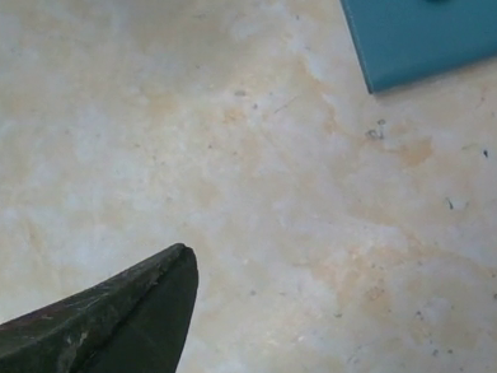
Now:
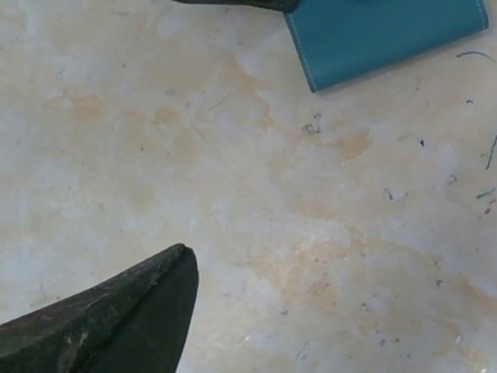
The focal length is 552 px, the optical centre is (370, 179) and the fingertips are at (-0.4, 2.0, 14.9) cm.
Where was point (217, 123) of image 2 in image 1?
[282, 124]
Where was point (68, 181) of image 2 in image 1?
[139, 174]
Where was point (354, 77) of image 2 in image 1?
[413, 80]
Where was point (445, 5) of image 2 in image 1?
out of view
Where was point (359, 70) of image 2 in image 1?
[418, 74]
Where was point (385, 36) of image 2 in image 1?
[452, 44]
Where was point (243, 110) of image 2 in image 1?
[308, 113]
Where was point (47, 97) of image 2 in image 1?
[126, 94]
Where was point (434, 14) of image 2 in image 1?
out of view
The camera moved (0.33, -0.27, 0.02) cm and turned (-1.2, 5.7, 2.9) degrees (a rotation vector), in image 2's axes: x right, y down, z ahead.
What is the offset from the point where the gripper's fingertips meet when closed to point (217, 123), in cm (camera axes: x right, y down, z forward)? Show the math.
In image 1: (282, 124)
Lens distortion: small
Corrected for the turn = (282, 124) rotated by (1.2, -5.7, -2.9) degrees = (221, 117)
Disparity in y = 117 - 123 = -6 px, too small to triangulate
Depth ≈ 31.6 cm
Right of the camera = (x - centre x) × depth / focal length = (217 - 370) × 31.6 / 552 = -8.8 cm
Down from the camera = (y - centre y) × depth / focal length = (123 - 179) × 31.6 / 552 = -3.2 cm
Offset = (right, down, depth) - fingertips = (-8.8, -3.2, 31.6) - (-0.4, 2.0, 14.9) = (-8.4, -5.2, 16.7) cm
Would closing now pinch that exact spot? no
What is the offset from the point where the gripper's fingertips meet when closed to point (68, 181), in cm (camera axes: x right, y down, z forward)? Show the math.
In image 1: (139, 174)
Lens distortion: small
Corrected for the turn = (139, 174) rotated by (1.2, -5.7, -2.9) degrees = (71, 176)
Disparity in y = 176 - 181 = -5 px, too small to triangulate
Depth ≈ 31.7 cm
Right of the camera ≈ -17.5 cm
Down from the camera ≈ 0.1 cm
Offset = (right, down, depth) - fingertips = (-17.5, 0.1, 31.7) - (-0.4, 2.0, 14.9) = (-17.1, -1.9, 16.8) cm
Would closing now pinch that exact spot? no
